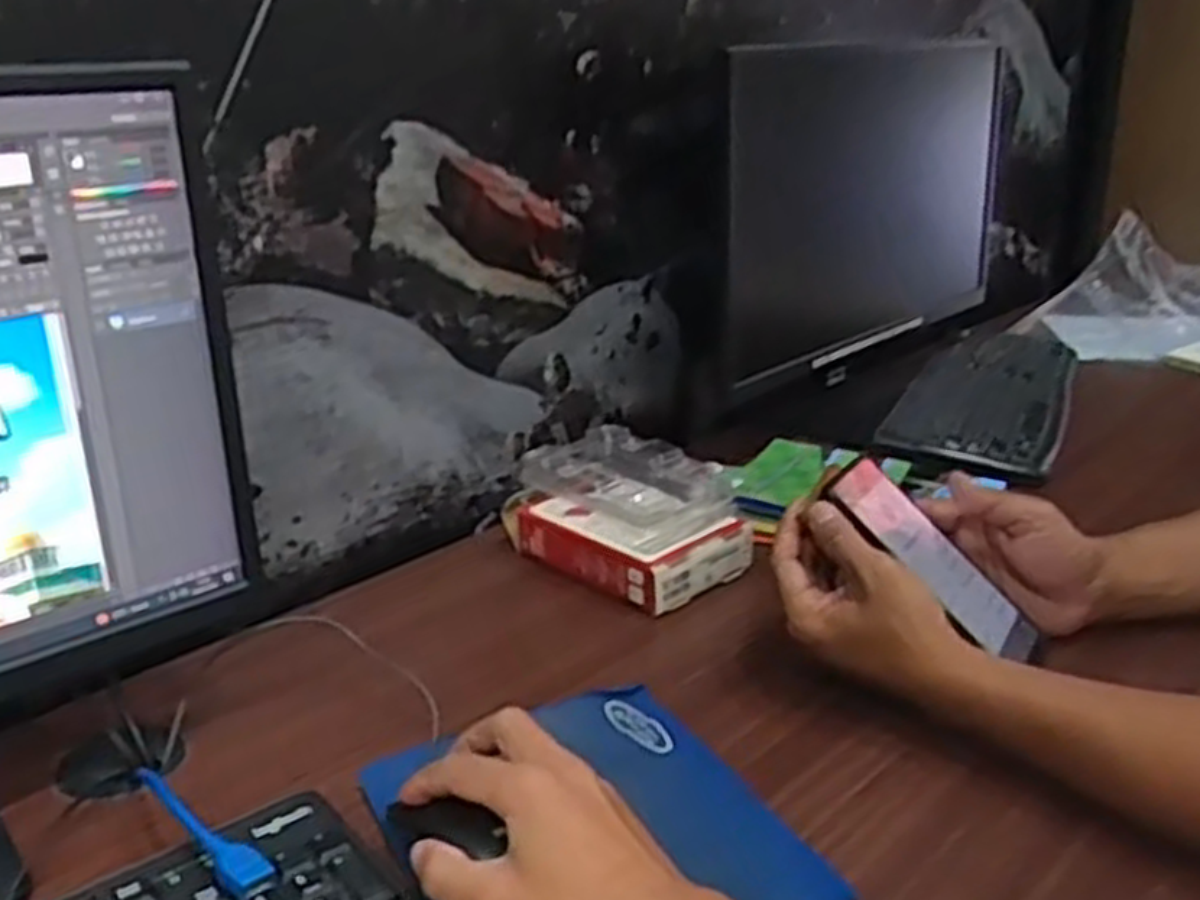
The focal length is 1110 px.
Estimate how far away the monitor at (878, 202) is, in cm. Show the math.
Opposite edges: (754, 46), (754, 397)
Actual span ≈ 36.4 cm
Span in the image = 397 − 46 = 351 px
Depth = focal length × actual span ÷ span in the image = 1110 × 36.4 ÷ 351 = 115.1 cm
